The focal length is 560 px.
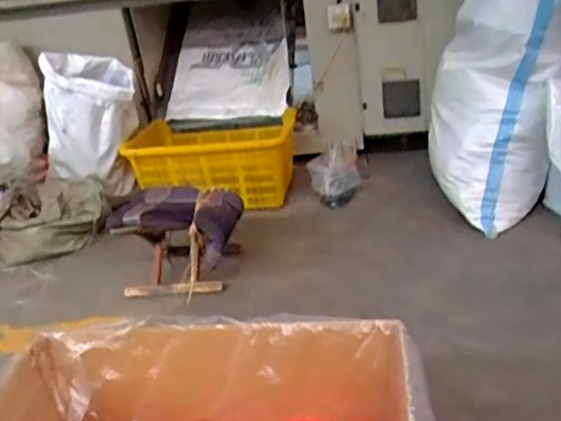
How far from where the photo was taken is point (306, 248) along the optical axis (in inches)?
66.31

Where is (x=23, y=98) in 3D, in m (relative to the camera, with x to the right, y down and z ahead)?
(-0.955, -0.417, 2.163)

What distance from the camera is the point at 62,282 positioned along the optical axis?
6.081ft

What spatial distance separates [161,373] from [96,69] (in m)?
1.43

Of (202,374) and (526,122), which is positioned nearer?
(202,374)

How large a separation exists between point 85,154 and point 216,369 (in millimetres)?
1329

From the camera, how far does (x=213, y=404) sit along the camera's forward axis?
90.6 centimetres

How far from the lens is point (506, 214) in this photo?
1669 millimetres

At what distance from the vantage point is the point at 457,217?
1.73m

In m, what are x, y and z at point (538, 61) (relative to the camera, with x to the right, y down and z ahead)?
(0.786, -0.454, 1.679)

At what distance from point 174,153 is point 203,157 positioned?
0.10m

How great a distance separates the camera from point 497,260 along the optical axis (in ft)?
4.95

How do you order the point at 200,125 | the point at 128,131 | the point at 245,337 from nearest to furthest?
the point at 245,337 → the point at 128,131 → the point at 200,125

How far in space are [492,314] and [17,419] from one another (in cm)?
98.5

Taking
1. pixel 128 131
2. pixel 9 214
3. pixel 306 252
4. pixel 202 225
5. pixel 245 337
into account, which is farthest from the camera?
pixel 128 131

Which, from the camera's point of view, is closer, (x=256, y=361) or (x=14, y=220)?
(x=256, y=361)

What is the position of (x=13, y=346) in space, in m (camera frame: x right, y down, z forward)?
(-0.665, 0.340, 1.449)

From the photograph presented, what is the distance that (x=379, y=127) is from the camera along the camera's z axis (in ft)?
7.55

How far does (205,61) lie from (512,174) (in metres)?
1.38

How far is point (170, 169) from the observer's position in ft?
6.44

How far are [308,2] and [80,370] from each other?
5.341 feet

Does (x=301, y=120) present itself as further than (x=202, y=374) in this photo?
Yes

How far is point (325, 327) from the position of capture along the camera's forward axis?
844 mm
